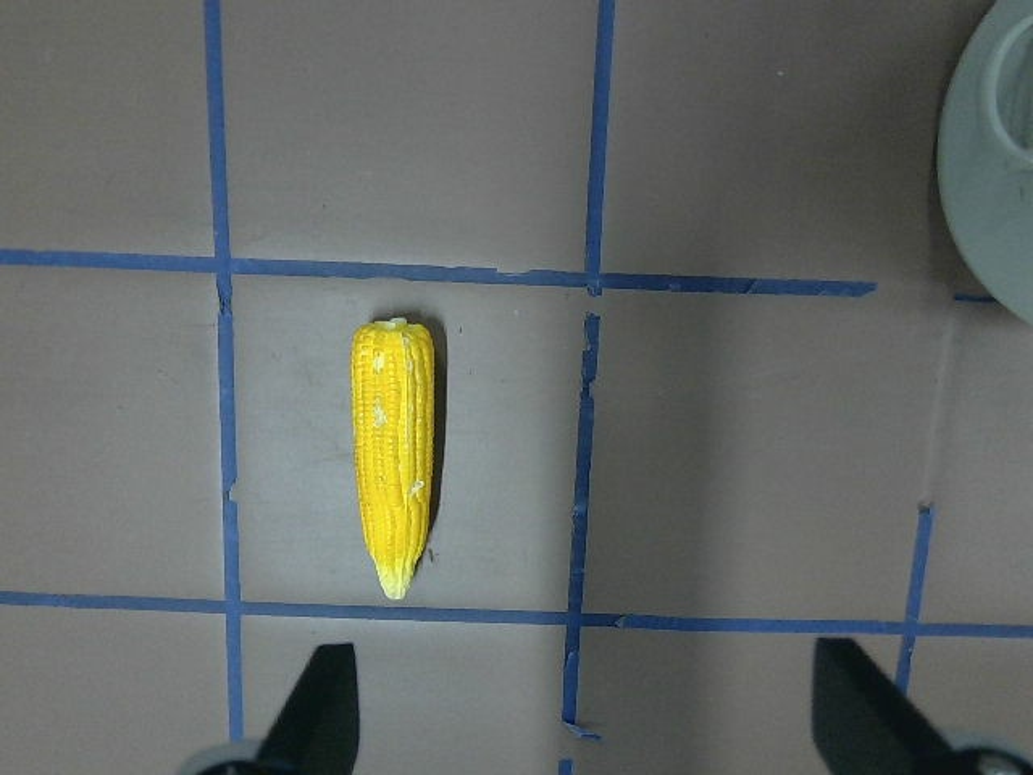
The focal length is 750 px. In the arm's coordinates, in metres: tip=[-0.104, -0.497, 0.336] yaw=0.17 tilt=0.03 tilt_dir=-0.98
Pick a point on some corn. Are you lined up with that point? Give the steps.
Corn: at (393, 351)
Going straight down, the gripper lands at: (536, 403)
Error right in the image ≈ -0.085 m
Error up in the image ≈ 0.041 m
Image right, in the arm's axes = (cos(yaw), sin(yaw)) = (cos(0.17), sin(0.17)) = (0.986, 0.169)
Image up, in the arm's axes = (-sin(yaw), cos(yaw)) = (-0.169, 0.986)
Move = error right * image right + error up * image up = -0.085 * (0.986, 0.169) + 0.041 * (-0.169, 0.986) = (-0.091, 0.026) m
Target = tip + move = (-0.104, -0.497) + (-0.091, 0.026) = (-0.195, -0.471) m
Distance to move = sqrt((-0.091)^2 + 0.026^2) = 0.095 m
Lined up (within 0.02 m)? 0.095 >= 0.02, so no
